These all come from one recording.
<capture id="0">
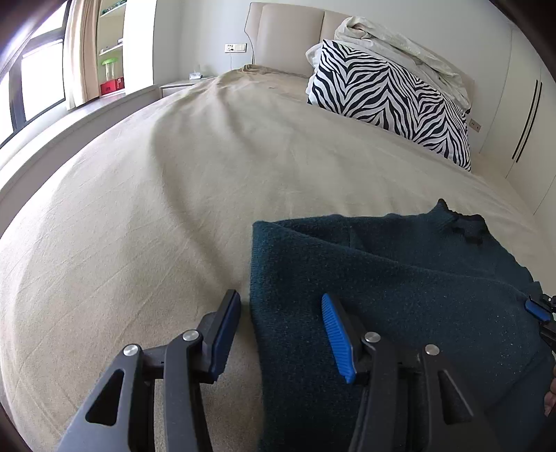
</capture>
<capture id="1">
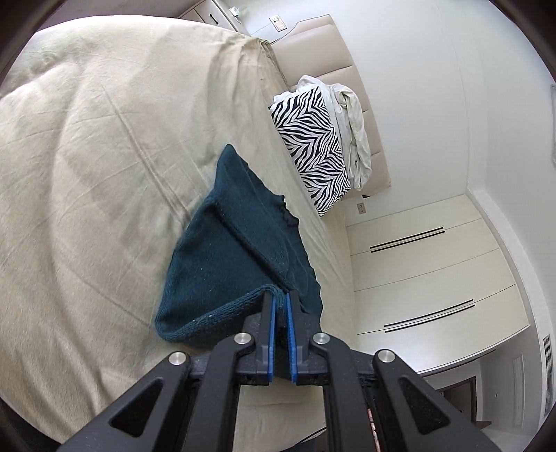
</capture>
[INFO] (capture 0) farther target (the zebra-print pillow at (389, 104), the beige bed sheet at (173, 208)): zebra-print pillow
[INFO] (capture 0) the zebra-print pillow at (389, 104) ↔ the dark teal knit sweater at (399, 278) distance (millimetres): 583
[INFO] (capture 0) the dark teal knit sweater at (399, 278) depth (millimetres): 128
